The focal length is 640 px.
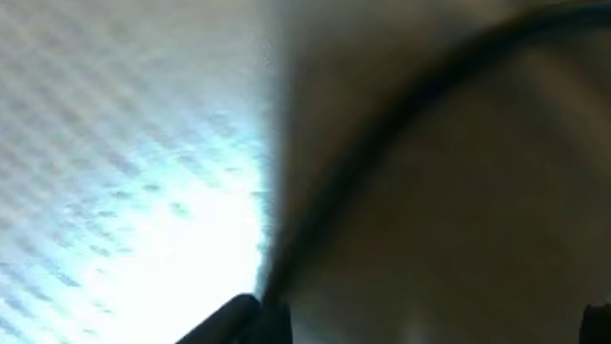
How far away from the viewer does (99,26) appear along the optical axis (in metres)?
0.106

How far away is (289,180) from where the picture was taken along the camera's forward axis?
0.107 metres

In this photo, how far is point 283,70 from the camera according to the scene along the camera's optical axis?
0.103 metres

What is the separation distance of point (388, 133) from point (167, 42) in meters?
0.037

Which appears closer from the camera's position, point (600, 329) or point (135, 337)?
point (600, 329)

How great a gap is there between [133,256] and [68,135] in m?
0.022

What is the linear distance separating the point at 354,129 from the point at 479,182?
0.022 meters

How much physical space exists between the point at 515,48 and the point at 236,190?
0.165ft

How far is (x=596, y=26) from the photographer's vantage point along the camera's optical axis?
0.093 m

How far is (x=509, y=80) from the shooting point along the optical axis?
9.7cm

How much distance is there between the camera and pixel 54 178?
113mm

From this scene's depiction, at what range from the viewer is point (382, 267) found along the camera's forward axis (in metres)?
0.108

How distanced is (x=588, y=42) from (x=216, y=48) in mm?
59

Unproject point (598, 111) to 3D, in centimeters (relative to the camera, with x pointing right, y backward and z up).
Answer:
(4.7, -9.6, 0.9)

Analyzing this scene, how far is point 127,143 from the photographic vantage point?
10.9 cm

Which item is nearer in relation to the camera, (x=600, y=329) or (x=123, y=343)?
(x=600, y=329)

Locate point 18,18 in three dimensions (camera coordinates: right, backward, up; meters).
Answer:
(-0.043, -0.108, 0.024)

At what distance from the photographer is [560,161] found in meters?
0.099

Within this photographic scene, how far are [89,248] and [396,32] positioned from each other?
6.1cm

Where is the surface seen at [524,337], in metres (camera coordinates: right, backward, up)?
(0.037, -0.107, -0.028)
